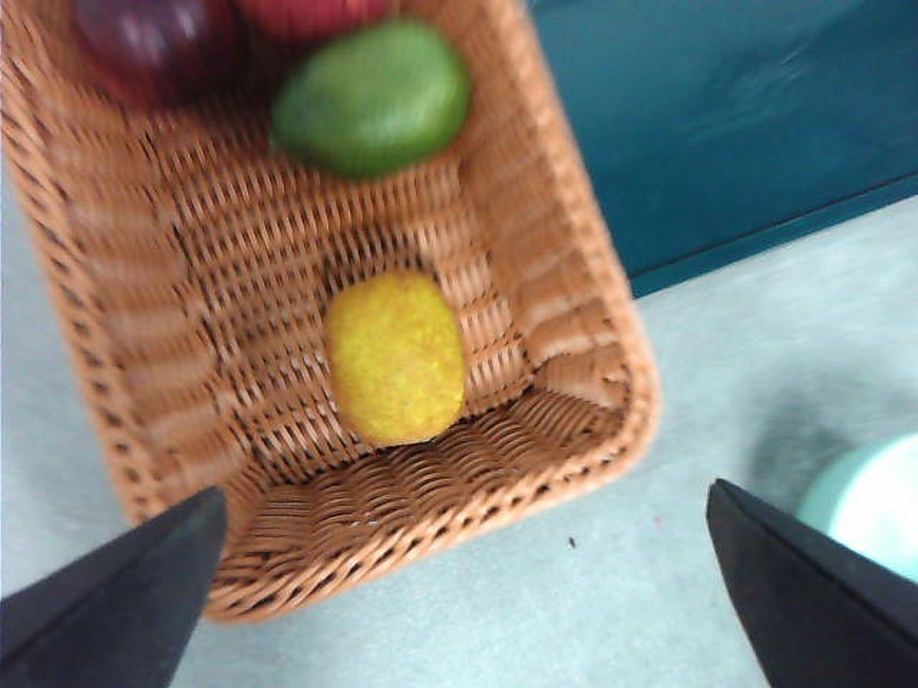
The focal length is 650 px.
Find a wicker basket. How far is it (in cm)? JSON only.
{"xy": [574, 308], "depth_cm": 26.8}
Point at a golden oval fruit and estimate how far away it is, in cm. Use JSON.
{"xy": [395, 359], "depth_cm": 24.7}
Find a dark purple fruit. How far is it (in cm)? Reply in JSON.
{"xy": [149, 36], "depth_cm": 23.7}
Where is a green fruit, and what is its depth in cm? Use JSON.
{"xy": [373, 96], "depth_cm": 25.1}
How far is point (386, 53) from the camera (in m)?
0.25
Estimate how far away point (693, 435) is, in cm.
32.2
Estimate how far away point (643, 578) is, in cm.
31.3
